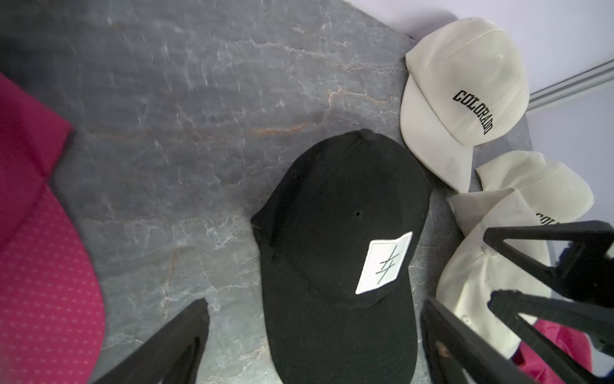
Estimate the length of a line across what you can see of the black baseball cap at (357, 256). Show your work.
Physical size ≈ 14.0 cm
Endpoints: (260, 256), (412, 256)
Apparent size = 412 - 260 = 152 px
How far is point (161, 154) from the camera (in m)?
0.16
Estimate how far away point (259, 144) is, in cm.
19.8
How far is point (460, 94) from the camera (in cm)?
29.7
